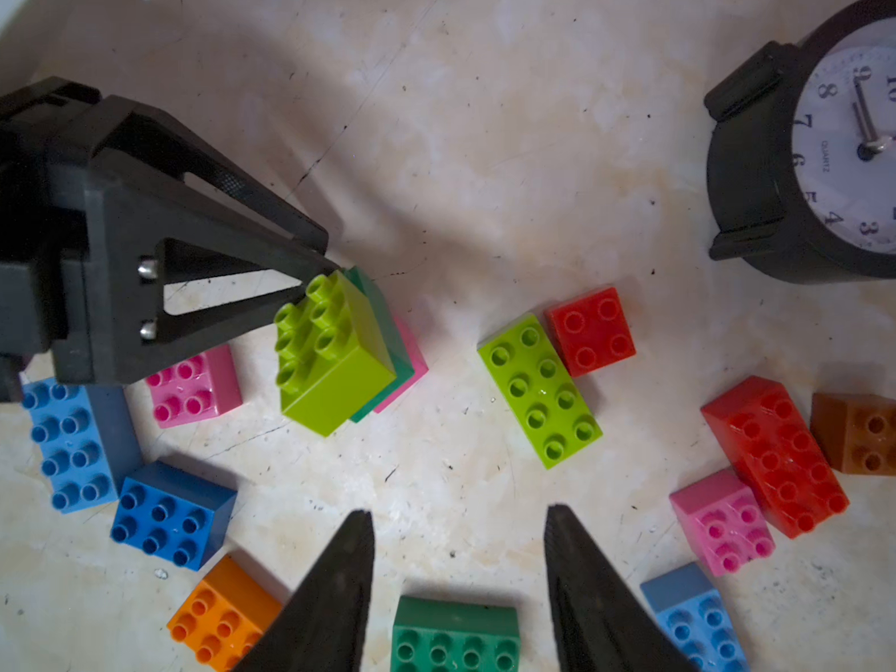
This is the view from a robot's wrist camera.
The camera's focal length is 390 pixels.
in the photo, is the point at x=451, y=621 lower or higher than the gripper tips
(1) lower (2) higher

1

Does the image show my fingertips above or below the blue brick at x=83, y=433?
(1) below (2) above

1

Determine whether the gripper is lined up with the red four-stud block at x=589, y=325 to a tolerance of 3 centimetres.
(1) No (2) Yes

1

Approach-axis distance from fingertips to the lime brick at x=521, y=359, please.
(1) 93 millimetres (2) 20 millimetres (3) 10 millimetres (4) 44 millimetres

1

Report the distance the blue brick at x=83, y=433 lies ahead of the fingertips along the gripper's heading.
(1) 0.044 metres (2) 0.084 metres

2

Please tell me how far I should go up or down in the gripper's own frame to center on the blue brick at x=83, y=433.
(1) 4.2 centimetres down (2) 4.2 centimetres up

1

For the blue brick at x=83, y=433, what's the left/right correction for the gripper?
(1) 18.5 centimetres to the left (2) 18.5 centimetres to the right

1

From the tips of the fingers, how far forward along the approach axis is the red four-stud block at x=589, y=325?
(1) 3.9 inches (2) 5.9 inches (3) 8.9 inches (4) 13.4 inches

1

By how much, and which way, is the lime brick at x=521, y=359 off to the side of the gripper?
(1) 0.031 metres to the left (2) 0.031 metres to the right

2

